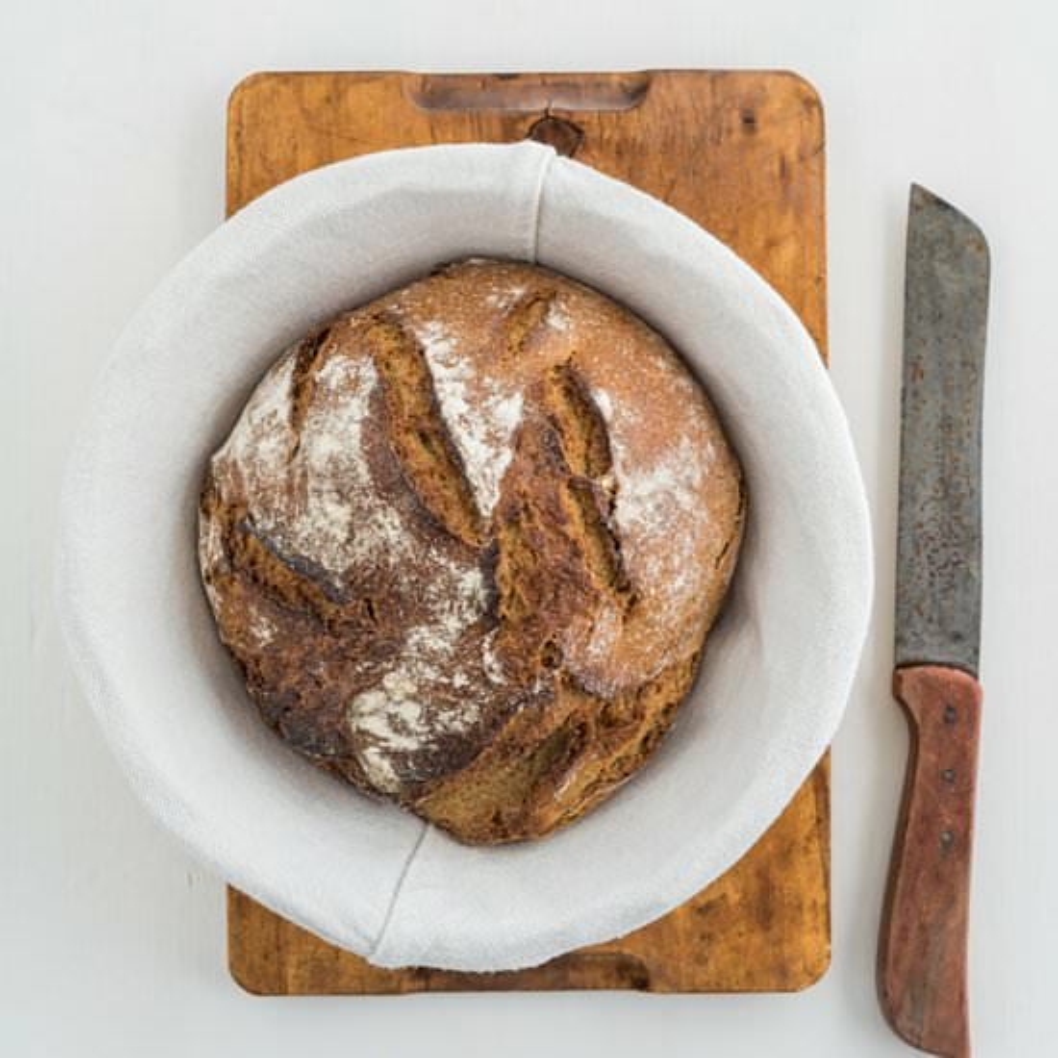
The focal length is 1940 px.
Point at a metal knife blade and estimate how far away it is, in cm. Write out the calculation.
Position in the image: (939, 435)
Opposite edges: (935, 662), (943, 201)
Size in pixels = sqrt((943 - 935)**2 + (662 - 201)**2) = 461 px
Real size ~ 17.2 cm
Distance = focal length * real size / size in pixels = 1940 * 17.2 / 461 = 72.4 cm
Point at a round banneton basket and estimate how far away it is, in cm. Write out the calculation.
Position in the image: (202, 691)
Opposite edges: (197, 252), (716, 876)
Size in pixels = sqrt((716 - 197)**2 + (876 - 252)**2) = 812 px
Real size ~ 26.6 cm
Distance = focal length * real size / size in pixels = 1940 * 26.6 / 812 = 63.6 cm
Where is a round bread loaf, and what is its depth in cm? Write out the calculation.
Position in the image: (476, 543)
Opposite edges: (435, 820), (516, 266)
Size in pixels = sqrt((516 - 435)**2 + (820 - 266)**2) = 560 px
Real size ~ 17.9 cm
Distance = focal length * real size / size in pixels = 1940 * 17.9 / 560 = 62.0 cm
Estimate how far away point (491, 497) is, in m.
0.605
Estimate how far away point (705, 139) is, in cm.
70.1
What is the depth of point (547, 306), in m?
0.630
